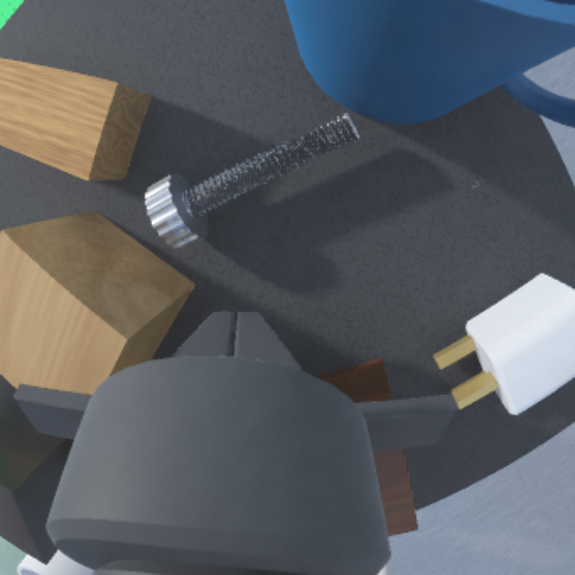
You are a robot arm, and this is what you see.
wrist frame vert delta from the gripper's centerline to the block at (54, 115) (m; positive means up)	0.07
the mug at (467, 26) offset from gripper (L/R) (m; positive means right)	0.04
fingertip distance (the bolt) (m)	0.05
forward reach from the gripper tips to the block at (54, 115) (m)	0.04
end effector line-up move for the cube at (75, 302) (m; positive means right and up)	[-0.05, 0.02]
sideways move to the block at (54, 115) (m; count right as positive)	-0.08
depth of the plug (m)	0.11
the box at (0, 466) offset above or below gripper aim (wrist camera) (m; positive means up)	-0.03
